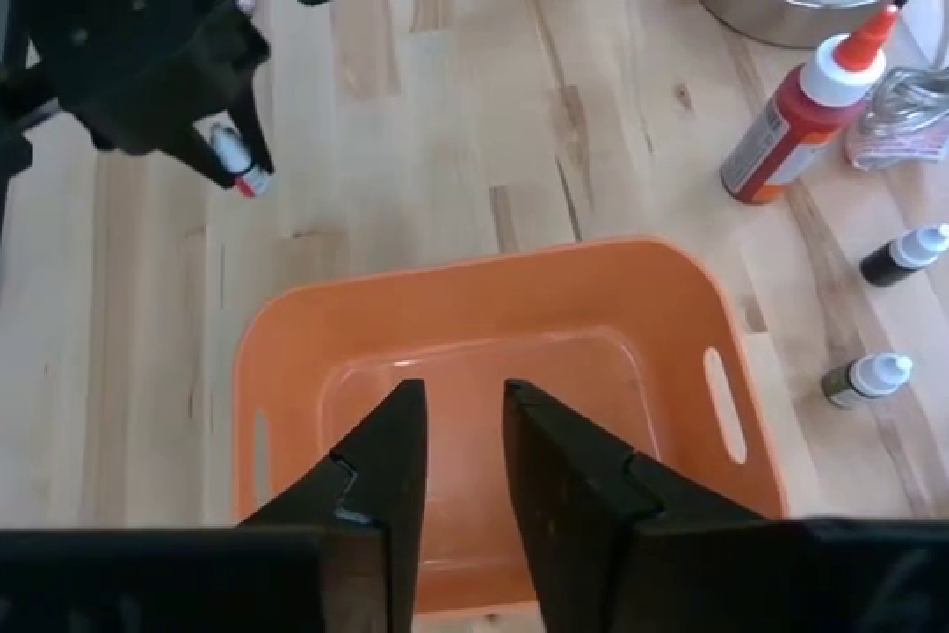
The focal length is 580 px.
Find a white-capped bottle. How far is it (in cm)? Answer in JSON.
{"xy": [867, 378], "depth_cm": 25.8}
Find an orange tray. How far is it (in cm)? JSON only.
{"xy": [593, 317], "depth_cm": 29.6}
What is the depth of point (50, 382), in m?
0.336
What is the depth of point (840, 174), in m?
0.325
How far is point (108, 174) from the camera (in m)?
0.380
